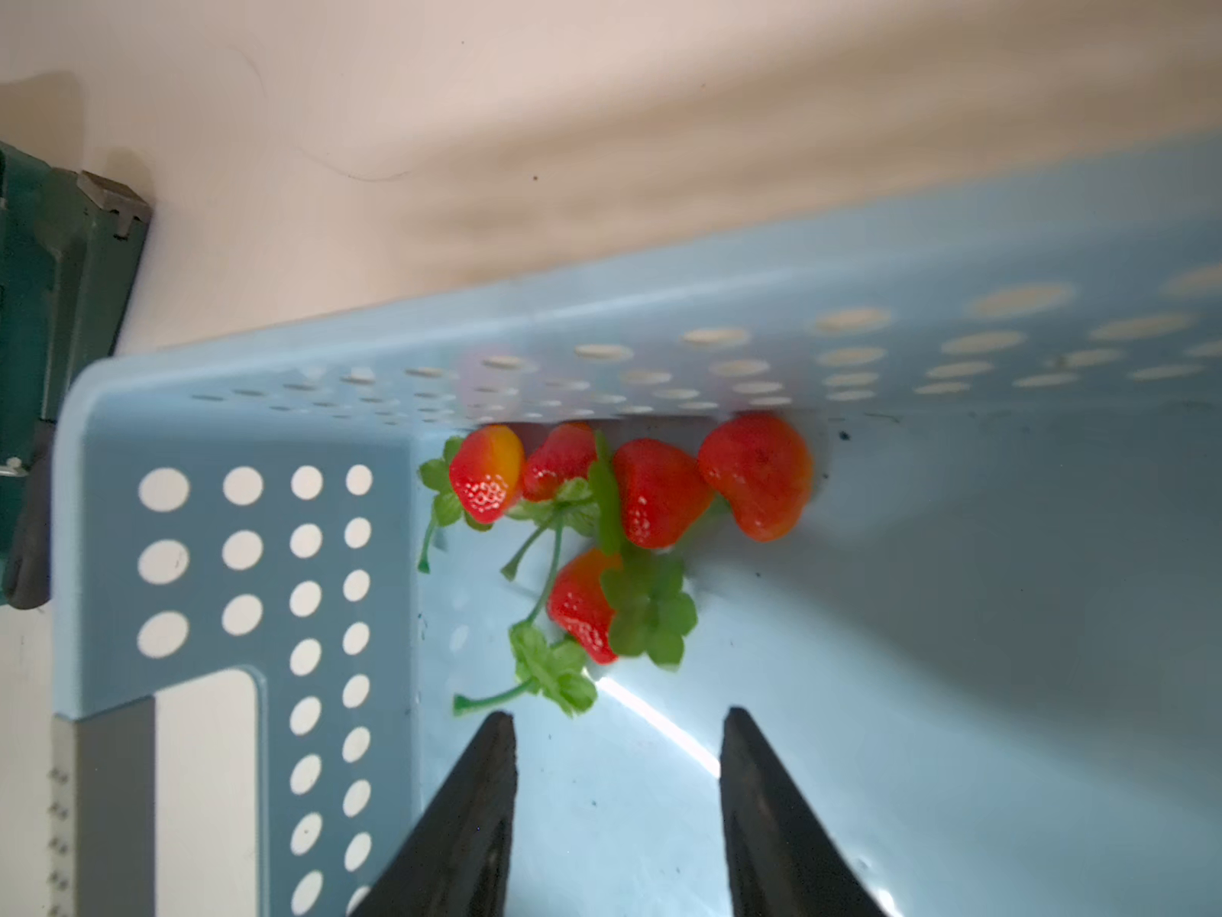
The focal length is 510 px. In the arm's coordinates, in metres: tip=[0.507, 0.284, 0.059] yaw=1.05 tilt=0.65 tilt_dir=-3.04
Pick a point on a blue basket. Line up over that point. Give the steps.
Blue basket: pixel (243, 556)
Where the gripper would land: (667, 670)
Offset right in the picture ≈ -0.097 m
Offset up in the picture ≈ 0.028 m
Picture right, in the arm's axes = (cos(yaw), sin(yaw)) = (cos(1.05), sin(1.05)) = (0.498, 0.867)
Picture up, in the arm's axes = (-sin(yaw), cos(yaw)) = (-0.867, 0.498)
Move = offset right × picture right + offset up × picture up = -0.097 × (0.498, 0.867) + 0.028 × (-0.867, 0.498) = (-0.073, -0.070) m
New position = tip + move = (0.507, 0.284) + (-0.073, -0.070) = (0.434, 0.214) m
Distance to move = √((-0.073)² + (-0.070)²) = 0.101 m
Lined up before the move (within 0.02 m)? 0.101 ≥ 0.02, so no
